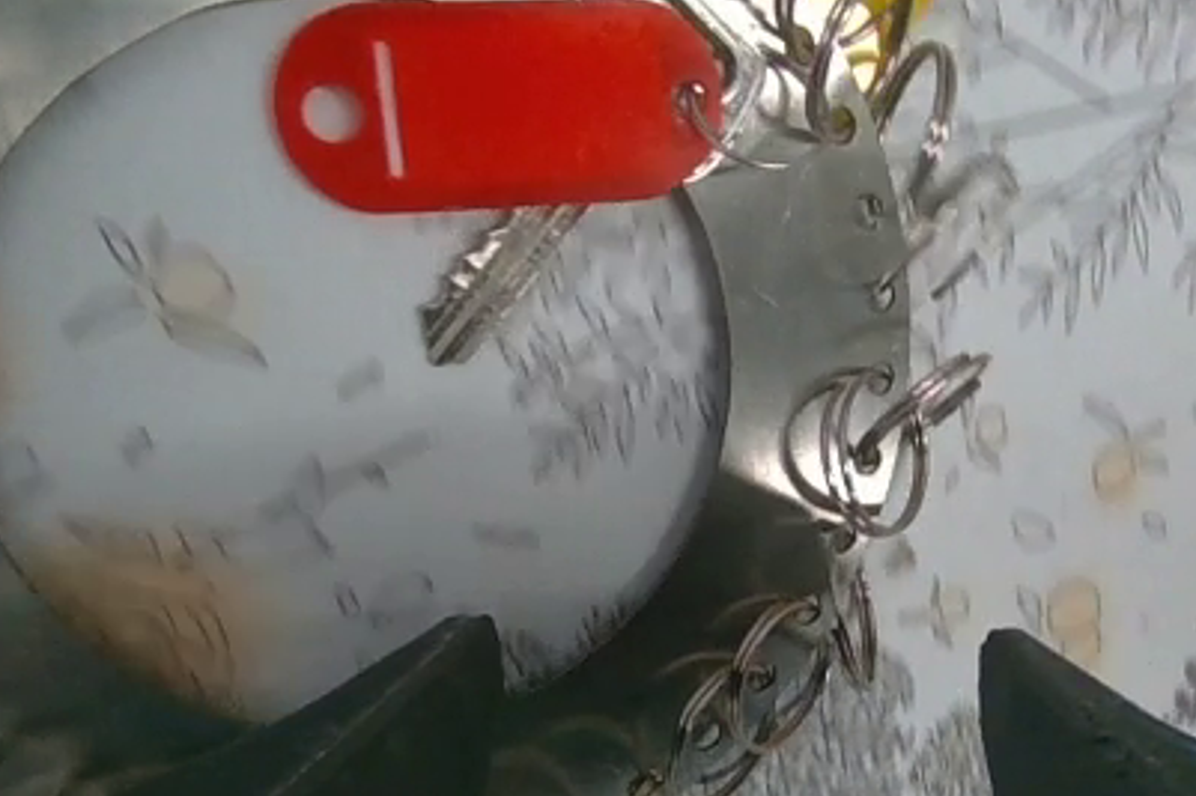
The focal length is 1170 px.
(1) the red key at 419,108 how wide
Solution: 0.9 in
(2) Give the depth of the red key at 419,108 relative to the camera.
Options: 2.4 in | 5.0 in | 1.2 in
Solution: 5.0 in
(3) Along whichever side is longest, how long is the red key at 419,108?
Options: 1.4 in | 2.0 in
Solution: 2.0 in
